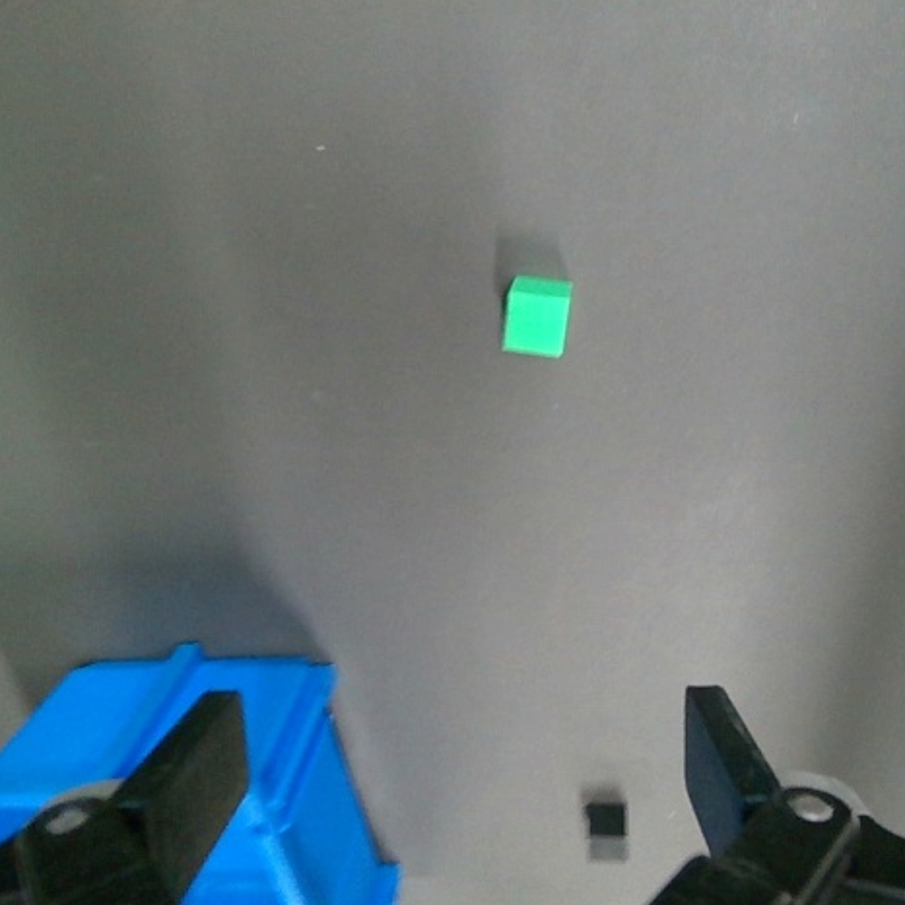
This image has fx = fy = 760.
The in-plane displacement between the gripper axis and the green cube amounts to 0.02 m right and 0.12 m up.
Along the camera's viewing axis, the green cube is 0.44 m out.
